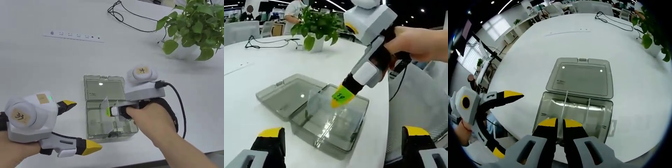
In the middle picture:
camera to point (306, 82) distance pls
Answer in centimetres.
32.1 centimetres
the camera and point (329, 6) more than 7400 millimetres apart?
no
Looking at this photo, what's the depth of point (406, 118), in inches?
9.9 inches
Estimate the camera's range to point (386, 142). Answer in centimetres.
21.0 centimetres
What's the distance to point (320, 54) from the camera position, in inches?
27.2 inches
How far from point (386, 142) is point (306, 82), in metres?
0.273 metres
